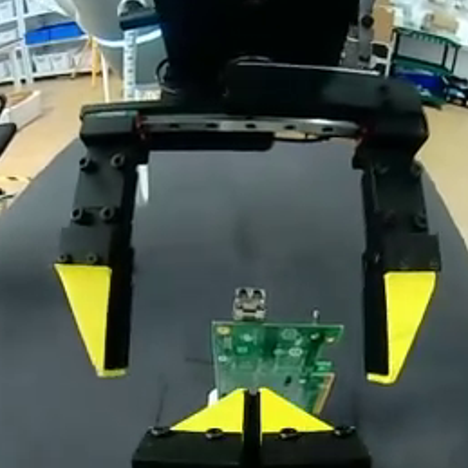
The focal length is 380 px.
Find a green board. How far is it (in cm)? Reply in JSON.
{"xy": [277, 356], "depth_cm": 19.9}
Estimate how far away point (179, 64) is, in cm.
13.4
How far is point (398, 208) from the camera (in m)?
0.126
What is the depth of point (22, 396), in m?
0.279
